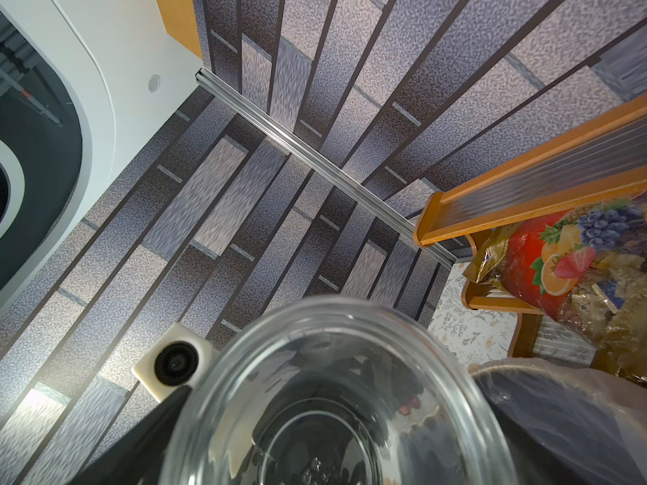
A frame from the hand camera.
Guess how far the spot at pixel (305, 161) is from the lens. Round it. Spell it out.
thirty-three inches
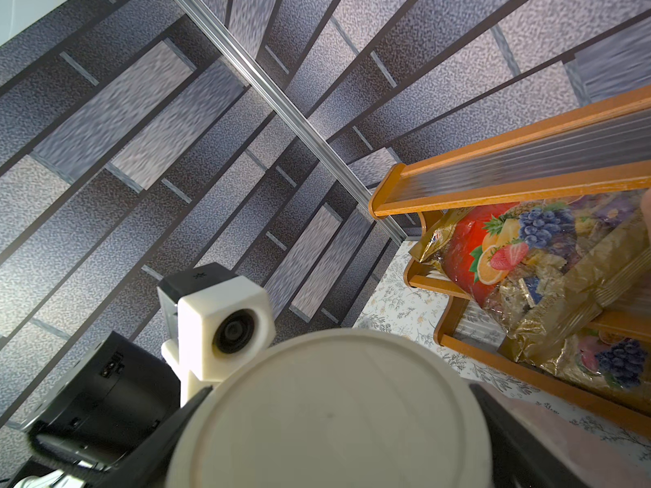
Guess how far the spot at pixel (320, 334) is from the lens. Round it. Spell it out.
four inches
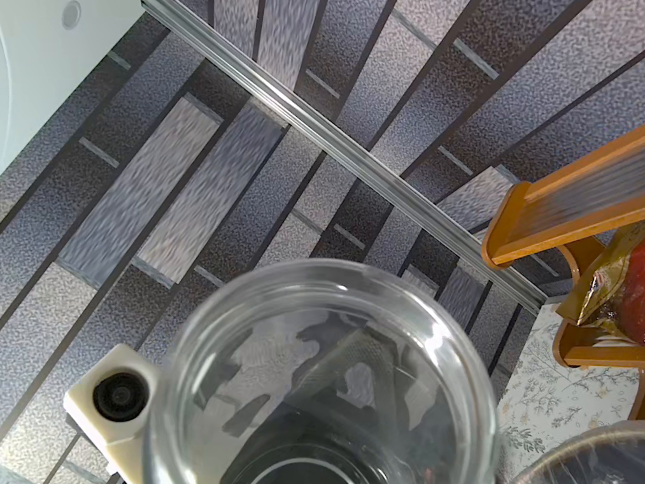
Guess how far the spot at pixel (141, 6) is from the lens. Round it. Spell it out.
thirty-two inches
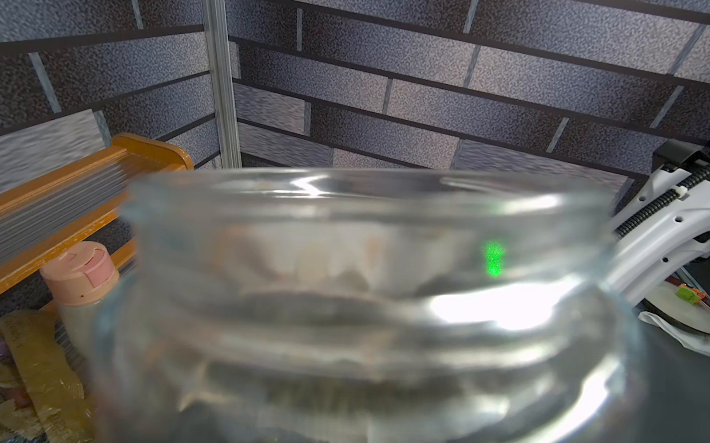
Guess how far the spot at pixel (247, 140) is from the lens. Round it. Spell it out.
thirty-two inches
